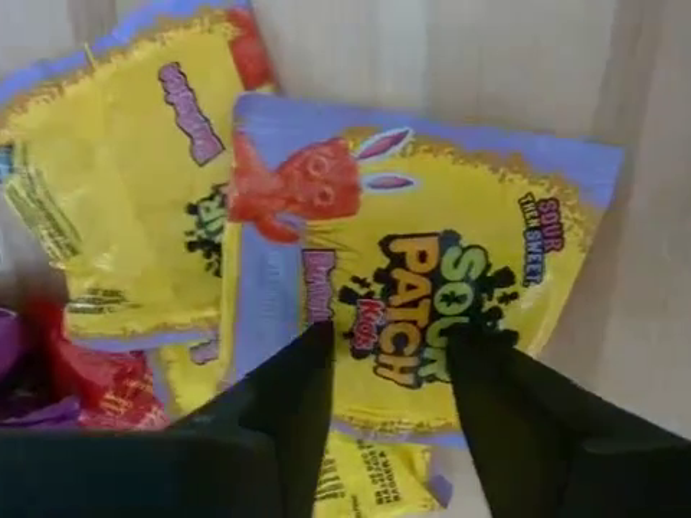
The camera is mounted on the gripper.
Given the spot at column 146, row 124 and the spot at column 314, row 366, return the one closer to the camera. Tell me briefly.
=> Closer: the spot at column 314, row 366
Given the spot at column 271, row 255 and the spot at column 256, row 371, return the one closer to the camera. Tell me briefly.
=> Closer: the spot at column 256, row 371
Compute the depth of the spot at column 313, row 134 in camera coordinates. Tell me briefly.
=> Its depth is about 92 mm.
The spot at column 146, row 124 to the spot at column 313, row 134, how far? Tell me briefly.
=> That's roughly 40 mm.
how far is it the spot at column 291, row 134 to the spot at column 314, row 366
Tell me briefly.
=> 45 mm
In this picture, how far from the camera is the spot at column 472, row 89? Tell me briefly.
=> 96 mm or so.
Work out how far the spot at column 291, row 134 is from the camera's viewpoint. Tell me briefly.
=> Roughly 93 mm from the viewpoint.
